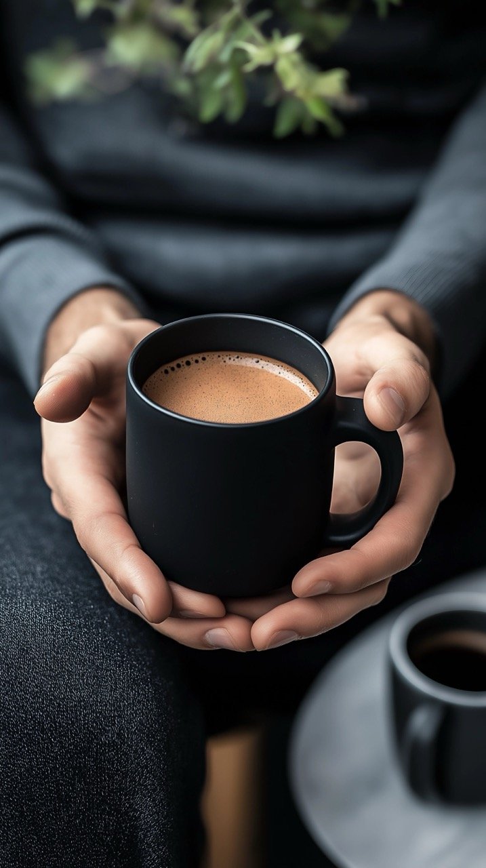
Check the length of the mug rim at (229, 317). (Unit: inches) Reply in plain English. -> That's around 3.3 inches.
Next, the distance between the black ceramic mug at (244, 468) and the mug rim at (229, 317). (Unit: inches) Reply in plain English. -> Roughly 3.6 inches.
